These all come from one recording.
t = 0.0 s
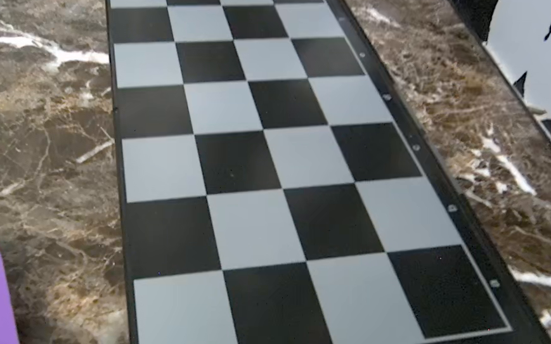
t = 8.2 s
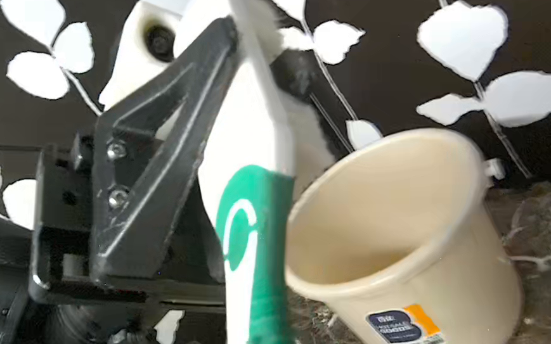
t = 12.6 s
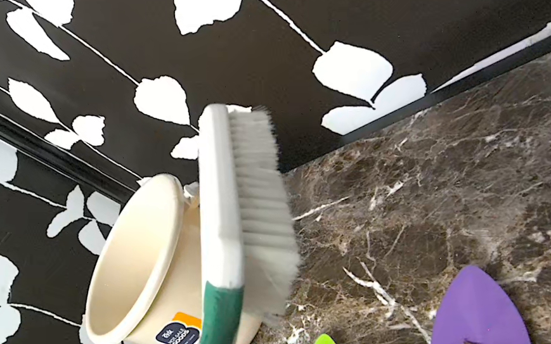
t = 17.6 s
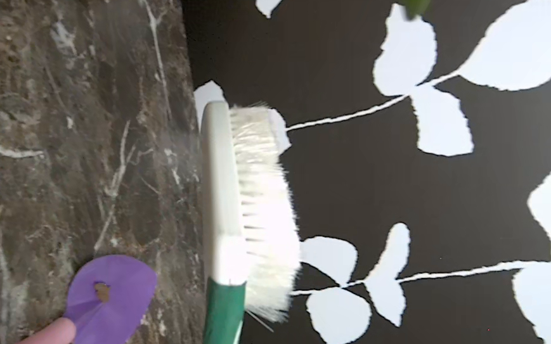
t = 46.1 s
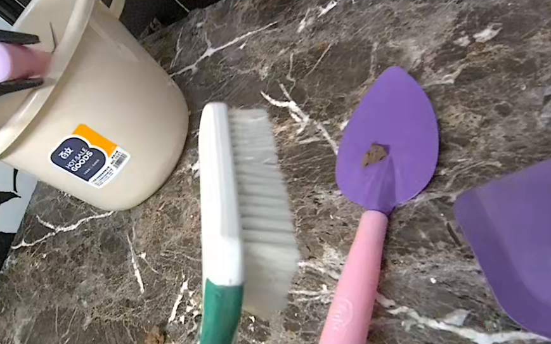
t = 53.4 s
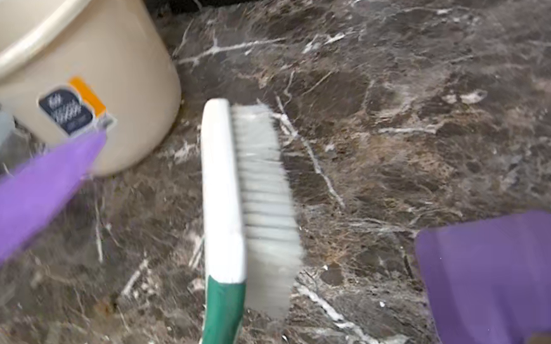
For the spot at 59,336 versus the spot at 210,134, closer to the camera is the spot at 210,134.
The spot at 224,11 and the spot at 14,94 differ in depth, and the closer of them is the spot at 14,94.
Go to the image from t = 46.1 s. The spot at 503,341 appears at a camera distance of 256 millimetres.
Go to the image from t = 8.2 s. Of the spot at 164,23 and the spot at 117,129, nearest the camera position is the spot at 117,129.
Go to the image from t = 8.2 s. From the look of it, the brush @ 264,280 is 85 millimetres from the camera.
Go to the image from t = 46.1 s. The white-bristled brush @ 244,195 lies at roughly 140 millimetres from the camera.
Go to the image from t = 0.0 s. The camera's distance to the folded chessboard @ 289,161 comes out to 195 millimetres.
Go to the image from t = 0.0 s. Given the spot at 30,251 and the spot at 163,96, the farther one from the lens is the spot at 163,96.
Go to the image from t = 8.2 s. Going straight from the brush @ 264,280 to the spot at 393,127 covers 693 millimetres.
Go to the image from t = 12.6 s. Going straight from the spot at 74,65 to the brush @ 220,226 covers 578 millimetres.
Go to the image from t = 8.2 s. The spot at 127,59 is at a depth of 205 millimetres.
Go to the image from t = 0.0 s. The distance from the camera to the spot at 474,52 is 350 millimetres.
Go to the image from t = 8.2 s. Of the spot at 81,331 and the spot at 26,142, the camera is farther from the spot at 26,142.
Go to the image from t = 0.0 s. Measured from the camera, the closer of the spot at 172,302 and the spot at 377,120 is the spot at 172,302.
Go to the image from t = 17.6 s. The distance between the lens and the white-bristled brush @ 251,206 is 133 millimetres.
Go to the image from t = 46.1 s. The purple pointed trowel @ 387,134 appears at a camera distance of 343 millimetres.
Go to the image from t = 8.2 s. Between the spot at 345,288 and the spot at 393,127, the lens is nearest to the spot at 345,288.
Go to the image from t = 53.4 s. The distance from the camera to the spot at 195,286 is 351 millimetres.
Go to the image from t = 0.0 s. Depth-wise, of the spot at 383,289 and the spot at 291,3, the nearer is the spot at 383,289.
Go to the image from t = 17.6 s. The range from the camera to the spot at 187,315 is 454 millimetres.
